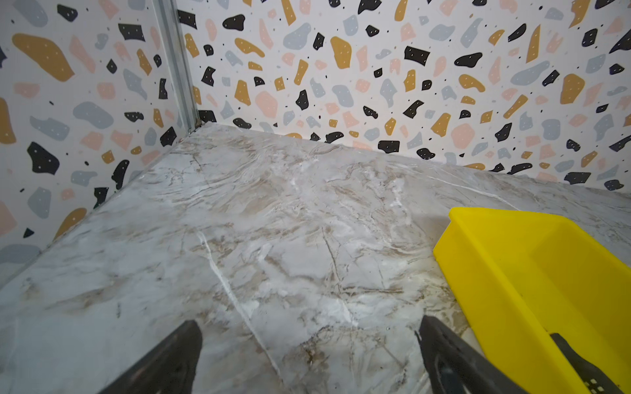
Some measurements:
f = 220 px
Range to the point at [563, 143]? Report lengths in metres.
I'd estimate 0.54 m.
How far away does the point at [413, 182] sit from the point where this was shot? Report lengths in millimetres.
It's roughly 468 mm from the lens.
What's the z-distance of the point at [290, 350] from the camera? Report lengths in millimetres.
About 221 mm from the camera.
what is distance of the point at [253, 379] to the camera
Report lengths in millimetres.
201 mm, roughly.
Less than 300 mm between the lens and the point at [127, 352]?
Yes
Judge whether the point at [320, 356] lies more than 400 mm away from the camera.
No
